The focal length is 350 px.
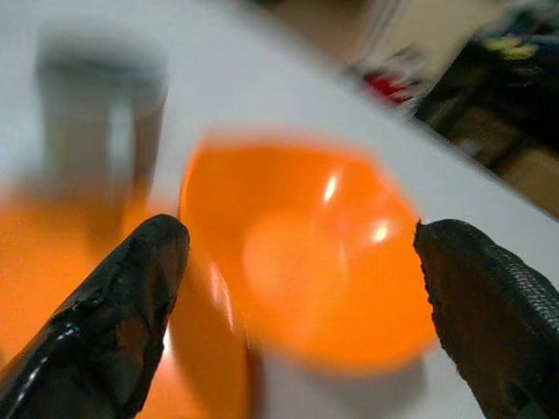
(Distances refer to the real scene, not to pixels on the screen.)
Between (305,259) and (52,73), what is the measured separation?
0.694 ft

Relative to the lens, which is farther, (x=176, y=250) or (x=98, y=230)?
(x=98, y=230)

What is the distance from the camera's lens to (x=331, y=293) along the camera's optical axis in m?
0.268

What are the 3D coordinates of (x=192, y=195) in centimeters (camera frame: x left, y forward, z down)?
(5.2, 21.4, -0.6)

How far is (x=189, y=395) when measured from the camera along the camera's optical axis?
18.7 centimetres

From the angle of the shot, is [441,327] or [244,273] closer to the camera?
[441,327]

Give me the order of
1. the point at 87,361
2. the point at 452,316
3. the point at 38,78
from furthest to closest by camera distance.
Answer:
the point at 38,78 → the point at 452,316 → the point at 87,361

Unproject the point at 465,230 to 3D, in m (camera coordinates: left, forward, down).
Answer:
(-0.045, 0.085, 0.006)

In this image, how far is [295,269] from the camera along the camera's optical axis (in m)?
0.274

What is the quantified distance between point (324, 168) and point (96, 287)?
0.255 meters

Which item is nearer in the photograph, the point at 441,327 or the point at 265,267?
the point at 441,327

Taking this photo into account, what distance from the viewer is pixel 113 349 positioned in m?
0.061

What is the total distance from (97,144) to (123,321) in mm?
178

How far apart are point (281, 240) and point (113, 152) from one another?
13.9cm

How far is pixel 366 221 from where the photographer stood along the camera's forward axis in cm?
30.0

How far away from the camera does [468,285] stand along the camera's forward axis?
3.05 inches

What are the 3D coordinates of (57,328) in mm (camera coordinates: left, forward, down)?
(36, 57, 20)

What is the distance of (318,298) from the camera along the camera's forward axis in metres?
0.262

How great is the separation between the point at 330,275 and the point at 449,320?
19.7cm

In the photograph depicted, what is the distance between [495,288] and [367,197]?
0.780ft

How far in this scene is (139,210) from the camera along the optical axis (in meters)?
0.245

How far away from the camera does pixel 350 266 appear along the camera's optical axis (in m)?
0.288

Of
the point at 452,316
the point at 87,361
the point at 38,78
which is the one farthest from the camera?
the point at 38,78
